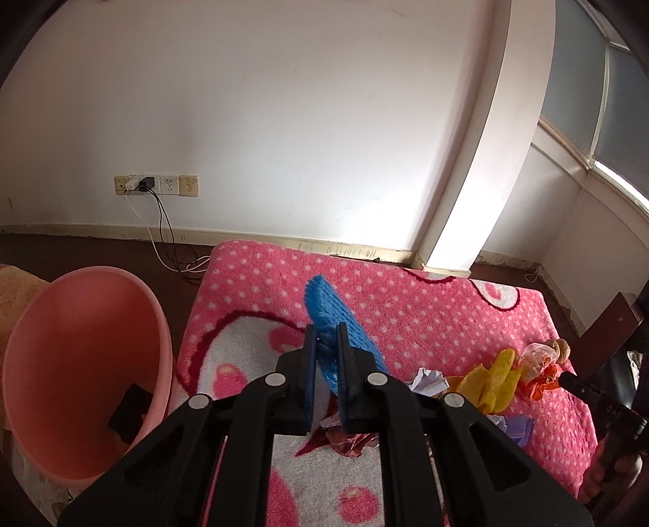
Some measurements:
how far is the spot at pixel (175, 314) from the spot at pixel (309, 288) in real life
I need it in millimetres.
795 mm
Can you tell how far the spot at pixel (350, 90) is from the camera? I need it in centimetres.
66.9 cm
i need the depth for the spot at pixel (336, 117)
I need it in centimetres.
73.2 cm
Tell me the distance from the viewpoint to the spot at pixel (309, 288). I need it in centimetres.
15.7 cm
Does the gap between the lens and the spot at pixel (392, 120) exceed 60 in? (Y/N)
N
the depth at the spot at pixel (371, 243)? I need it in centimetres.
110.3 cm
